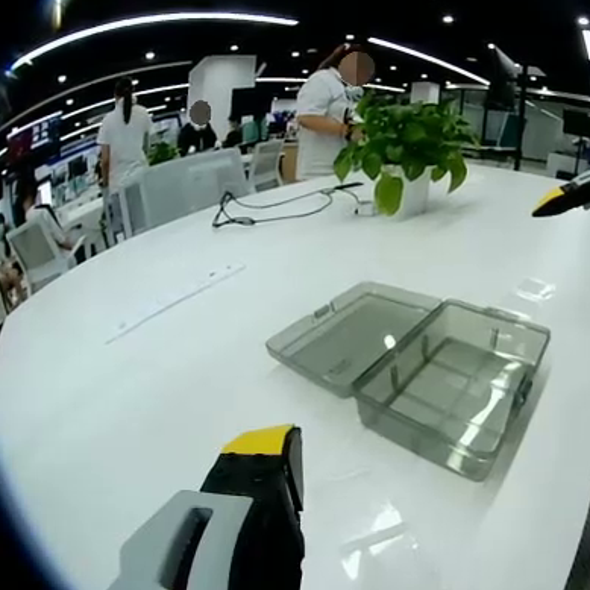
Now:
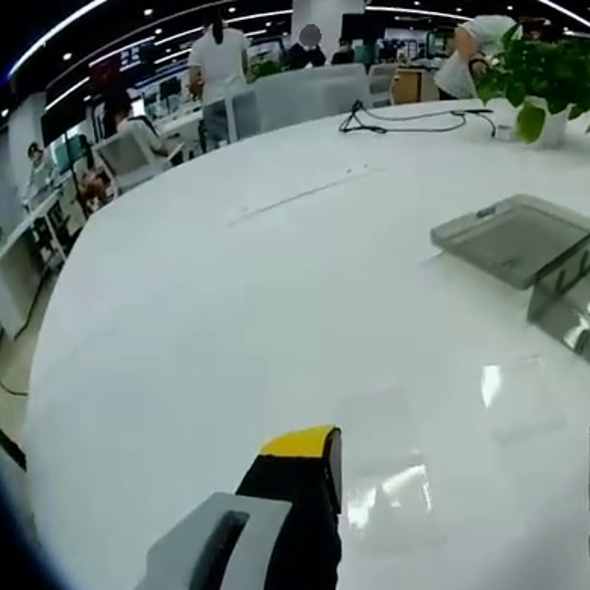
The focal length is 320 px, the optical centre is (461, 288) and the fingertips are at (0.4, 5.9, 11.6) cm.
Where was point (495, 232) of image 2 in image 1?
[333, 332]
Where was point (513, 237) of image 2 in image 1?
[351, 334]
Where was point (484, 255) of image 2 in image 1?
[313, 364]
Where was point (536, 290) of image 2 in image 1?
[358, 398]
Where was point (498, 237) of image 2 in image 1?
[335, 337]
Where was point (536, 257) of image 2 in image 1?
[365, 357]
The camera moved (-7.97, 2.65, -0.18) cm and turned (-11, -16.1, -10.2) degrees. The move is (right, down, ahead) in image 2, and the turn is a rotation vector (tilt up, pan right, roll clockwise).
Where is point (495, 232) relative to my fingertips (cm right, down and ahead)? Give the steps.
Match in image 1: (333, 332)
Lens distortion: too large to triangulate
Depth by eye ≈ 32.8 cm
Right of the camera = (x - centre x) × depth / focal length = (495 - 461) × 32.8 / 320 = 3.5 cm
Down from the camera = (y - centre y) × depth / focal length = (232 - 288) × 32.8 / 320 = -5.7 cm
Offset = (right, down, depth) - fingertips = (3.5, -5.7, 32.8) - (0.4, 5.9, 11.6) = (3.1, -11.6, 21.2) cm
Between the fingers? no
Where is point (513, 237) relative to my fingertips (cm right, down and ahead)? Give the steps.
Match in image 1: (351, 334)
Lens distortion: too large to triangulate
Depth by eye ≈ 32.4 cm
Right of the camera = (x - centre x) × depth / focal length = (513 - 461) × 32.4 / 320 = 5.3 cm
Down from the camera = (y - centre y) × depth / focal length = (237 - 288) × 32.4 / 320 = -5.2 cm
Offset = (right, down, depth) - fingertips = (5.3, -5.2, 32.4) - (0.4, 5.9, 11.6) = (4.9, -11.1, 20.8) cm
Between the fingers? no
